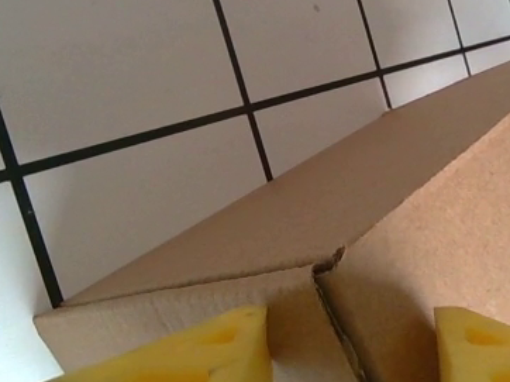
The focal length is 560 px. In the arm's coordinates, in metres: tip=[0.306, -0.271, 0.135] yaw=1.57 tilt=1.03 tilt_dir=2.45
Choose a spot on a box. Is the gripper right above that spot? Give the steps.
Box: pixel (468, 200)
Where the gripper would land: (346, 337)
Gap right in the picture ≈ 0.028 m
Gap up in the picture ≈ 0.025 m
Picture right, in the arm's axes = (cos(yaw), sin(yaw)) = (cos(1.57), sin(1.57)) = (0.001, 1.000)
Picture up, in the arm's axes = (-sin(yaw), cos(yaw)) = (-1.000, 0.001)
Move = gap right * picture right + gap up * picture up = 0.028 * (0.001, 1.000) + 0.025 * (-1.000, 0.001) = (-0.025, 0.028) m
Goal = tip + move = (0.306, -0.271) + (-0.025, 0.028) = (0.281, -0.243) m
Distance to move = sqrt((-0.025)^2 + 0.028^2) = 0.038 m
Lined up (within 0.02 m)? 0.038 >= 0.02, so no
